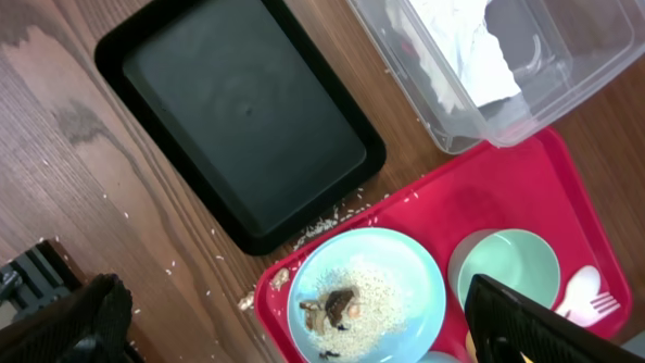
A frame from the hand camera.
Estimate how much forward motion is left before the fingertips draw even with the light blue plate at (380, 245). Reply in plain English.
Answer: In the pointing direction, the distance still to close between the jaws and the light blue plate at (380, 245) is 263 mm.
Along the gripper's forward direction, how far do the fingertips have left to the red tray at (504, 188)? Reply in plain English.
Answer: Projected onto the approach axis, the distance from the fingertips to the red tray at (504, 188) comes to 305 mm.
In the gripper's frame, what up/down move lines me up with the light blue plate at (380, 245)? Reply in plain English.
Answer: For the arm to point straight at the light blue plate at (380, 245), its up/down shift in the tool frame is 192 mm down.
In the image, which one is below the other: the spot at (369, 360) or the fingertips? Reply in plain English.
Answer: In the image, the spot at (369, 360) is below the fingertips.
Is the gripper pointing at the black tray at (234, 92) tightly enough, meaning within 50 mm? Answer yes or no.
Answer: no
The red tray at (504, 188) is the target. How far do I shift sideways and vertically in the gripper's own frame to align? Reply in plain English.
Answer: In the tool frame, pointing the fingers straight at the red tray at (504, 188) calls for a shift of 253 mm right and 140 mm down.
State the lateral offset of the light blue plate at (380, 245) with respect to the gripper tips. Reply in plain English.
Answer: Seen from the wrist camera, the light blue plate at (380, 245) is offset from the fingertips by 97 mm right.
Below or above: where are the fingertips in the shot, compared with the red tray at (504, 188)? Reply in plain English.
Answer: The fingertips appear below the red tray at (504, 188) in the shot.
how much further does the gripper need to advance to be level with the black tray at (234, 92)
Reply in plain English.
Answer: For the fingertips to be even with the black tray at (234, 92), the arm must advance 323 mm.
